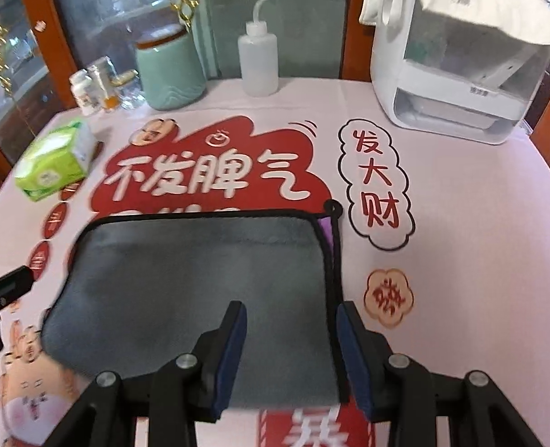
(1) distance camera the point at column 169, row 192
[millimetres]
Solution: Around 327 millimetres.
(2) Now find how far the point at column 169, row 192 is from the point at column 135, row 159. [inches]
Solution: Around 4.1 inches.
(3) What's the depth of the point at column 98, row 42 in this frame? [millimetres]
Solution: Around 422 millimetres.
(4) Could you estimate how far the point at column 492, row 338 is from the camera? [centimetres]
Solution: Around 19.8 centimetres.
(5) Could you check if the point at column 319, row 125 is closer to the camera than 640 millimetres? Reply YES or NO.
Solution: YES.
